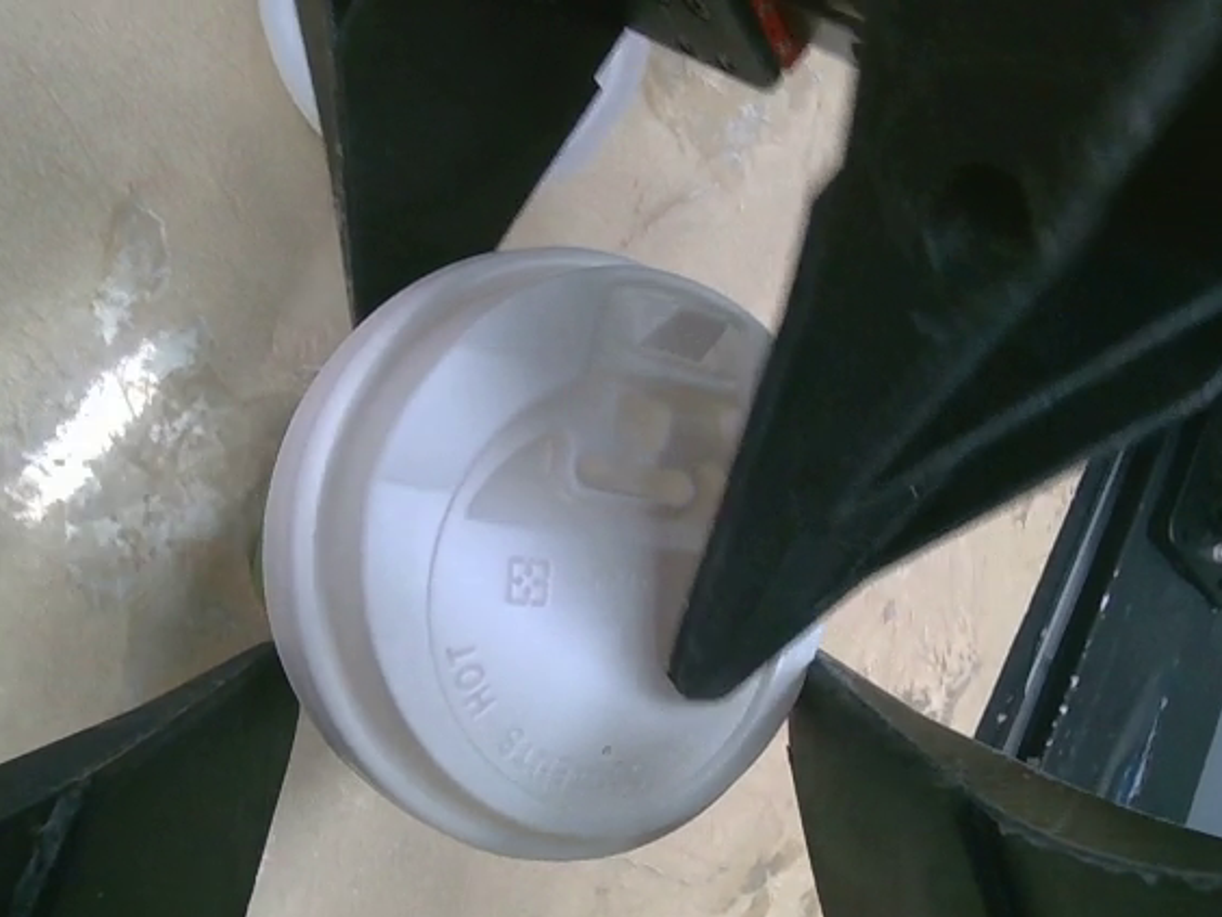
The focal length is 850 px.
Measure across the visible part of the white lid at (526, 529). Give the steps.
Physical size ≈ 8.0 cm
Edges: (484, 258), (579, 858)
Size in the image = √((579 − 484)² + (858 − 258)²) = 607 px
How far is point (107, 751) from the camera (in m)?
0.093
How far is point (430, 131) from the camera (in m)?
0.130
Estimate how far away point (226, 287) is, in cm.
19.0
